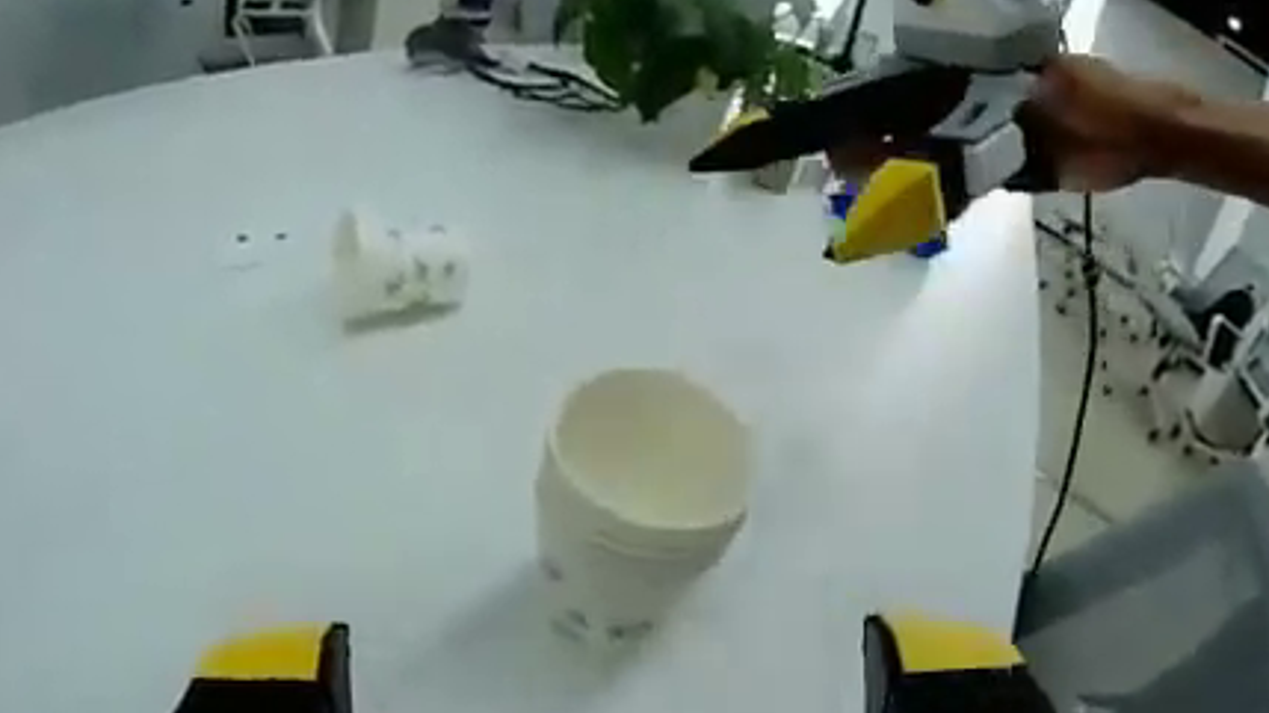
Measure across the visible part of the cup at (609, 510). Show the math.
True size ≈ 7.1 cm
Edges: (536, 510), (743, 510)
Size in pixels = 743 − 536 = 207 px
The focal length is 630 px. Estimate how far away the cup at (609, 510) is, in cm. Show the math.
Distance from the camera = focal length × true size ÷ size in pixels = 630 × 7.1 ÷ 207 = 21.6 cm
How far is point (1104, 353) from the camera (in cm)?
284.5
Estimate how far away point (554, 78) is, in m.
1.080
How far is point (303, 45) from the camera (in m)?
2.175
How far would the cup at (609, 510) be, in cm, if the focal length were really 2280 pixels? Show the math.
Distance from the camera = focal length × true size ÷ size in pixels = 2280 × 7.1 ÷ 207 = 78.2 cm
